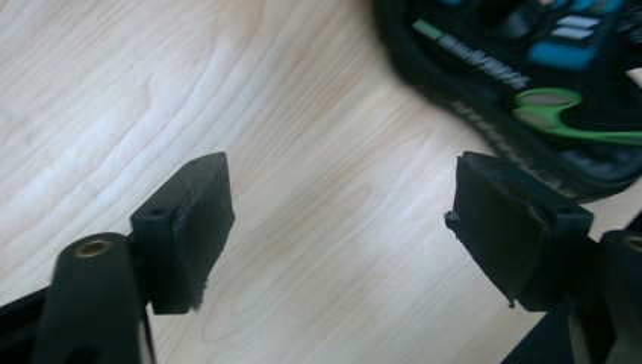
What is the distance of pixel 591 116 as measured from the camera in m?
0.14

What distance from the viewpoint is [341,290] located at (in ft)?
0.61

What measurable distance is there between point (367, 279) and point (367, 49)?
0.13 m

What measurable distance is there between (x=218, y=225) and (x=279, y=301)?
4.14 inches

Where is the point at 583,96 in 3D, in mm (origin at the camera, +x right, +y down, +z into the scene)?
(110, -35, 135)

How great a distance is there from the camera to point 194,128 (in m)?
0.18

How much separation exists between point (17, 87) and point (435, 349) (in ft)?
0.91

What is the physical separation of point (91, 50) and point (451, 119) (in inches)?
8.32

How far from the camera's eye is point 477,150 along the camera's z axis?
19.4 centimetres

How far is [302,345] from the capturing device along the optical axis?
18.3 centimetres

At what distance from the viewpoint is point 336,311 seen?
185 millimetres

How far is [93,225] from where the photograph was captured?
7.07 inches

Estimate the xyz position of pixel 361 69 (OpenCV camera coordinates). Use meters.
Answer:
(0.025, -0.066, 0.193)

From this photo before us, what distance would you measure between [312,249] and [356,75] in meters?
0.10

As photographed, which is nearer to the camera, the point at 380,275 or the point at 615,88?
the point at 615,88

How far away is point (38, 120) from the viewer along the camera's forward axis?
181mm

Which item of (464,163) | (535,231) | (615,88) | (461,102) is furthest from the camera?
(461,102)

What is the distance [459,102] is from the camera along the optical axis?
17.7 cm

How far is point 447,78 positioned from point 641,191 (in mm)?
145

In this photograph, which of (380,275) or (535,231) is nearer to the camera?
(535,231)

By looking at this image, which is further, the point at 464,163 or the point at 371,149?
the point at 371,149

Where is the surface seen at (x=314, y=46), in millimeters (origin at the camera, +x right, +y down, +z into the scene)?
(-3, -79, 192)

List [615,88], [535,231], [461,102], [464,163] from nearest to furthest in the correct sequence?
[535,231] → [464,163] → [615,88] → [461,102]
